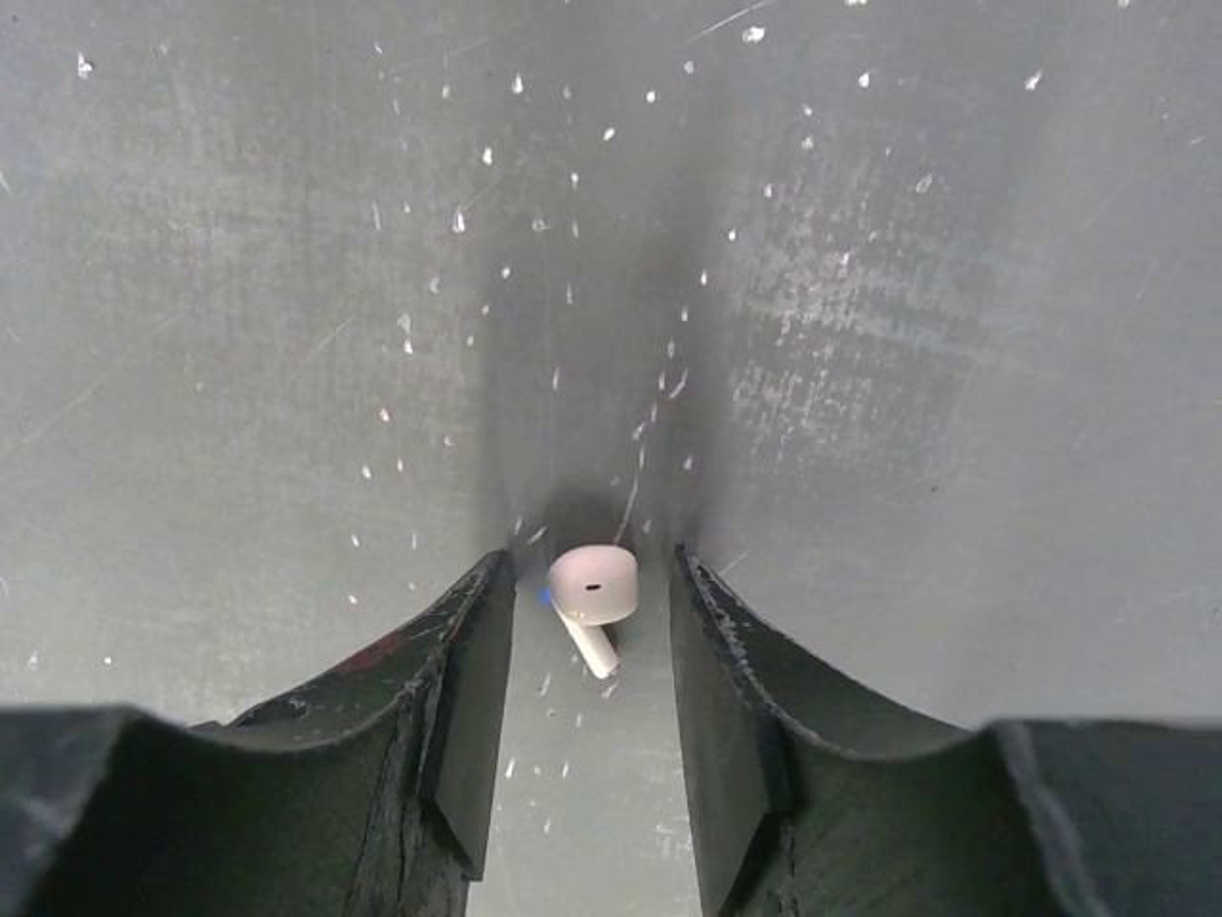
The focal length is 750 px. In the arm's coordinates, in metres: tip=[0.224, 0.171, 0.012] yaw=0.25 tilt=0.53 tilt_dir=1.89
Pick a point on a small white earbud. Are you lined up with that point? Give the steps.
Small white earbud: pixel (592, 581)
Where the gripper would land: (592, 566)
Gap right in the image ≈ 0.000 m
Gap up in the image ≈ 0.001 m
Image right, in the arm's axes = (cos(yaw), sin(yaw)) = (cos(0.25), sin(0.25)) = (0.969, 0.247)
Image up, in the arm's axes = (-sin(yaw), cos(yaw)) = (-0.247, 0.969)
Move = gap right × image right + gap up × image up = 0.000 × (0.969, 0.247) + 0.001 × (-0.247, 0.969) = (0.000, 0.001) m
Goal = tip + move = (0.224, 0.171) + (0.000, 0.001) = (0.224, 0.172) m
Distance to move = √(0.000² + 0.001²) = 0.001 m
Lined up (within 0.02 m)? 0.001 < 0.02, so yes
